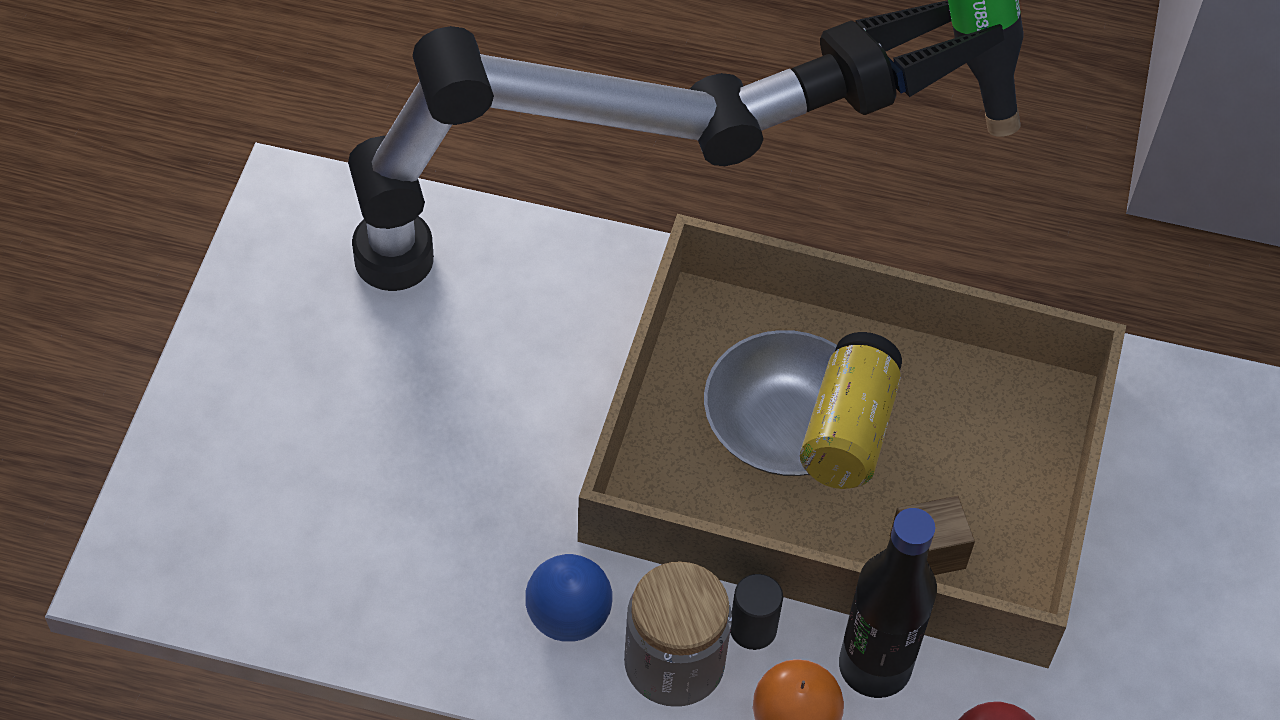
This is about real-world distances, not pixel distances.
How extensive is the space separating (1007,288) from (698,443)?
1221 millimetres

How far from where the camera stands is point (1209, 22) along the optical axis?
2.75m

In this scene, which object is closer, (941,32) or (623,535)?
(623,535)

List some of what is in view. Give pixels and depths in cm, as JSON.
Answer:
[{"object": "bottle", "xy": [993, 59], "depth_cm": 193.7}]

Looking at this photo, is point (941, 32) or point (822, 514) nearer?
point (822, 514)

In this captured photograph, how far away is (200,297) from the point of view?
1.97 metres

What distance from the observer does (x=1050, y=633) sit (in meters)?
1.75

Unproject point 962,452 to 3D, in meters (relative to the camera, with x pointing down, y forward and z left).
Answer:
(0.080, 1.901, -0.278)

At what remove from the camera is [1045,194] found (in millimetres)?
3111

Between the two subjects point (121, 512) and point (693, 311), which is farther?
point (693, 311)

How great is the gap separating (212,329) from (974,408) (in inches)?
26.51

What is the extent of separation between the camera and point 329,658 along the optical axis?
1778 millimetres

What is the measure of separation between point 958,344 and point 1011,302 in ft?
0.26

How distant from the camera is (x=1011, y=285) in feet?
9.91

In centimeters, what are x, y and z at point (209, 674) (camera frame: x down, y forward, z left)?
(38.0, 266.5, 52.0)

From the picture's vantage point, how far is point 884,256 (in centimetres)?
304.2

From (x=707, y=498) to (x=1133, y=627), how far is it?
1.206ft

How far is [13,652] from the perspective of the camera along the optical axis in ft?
8.77
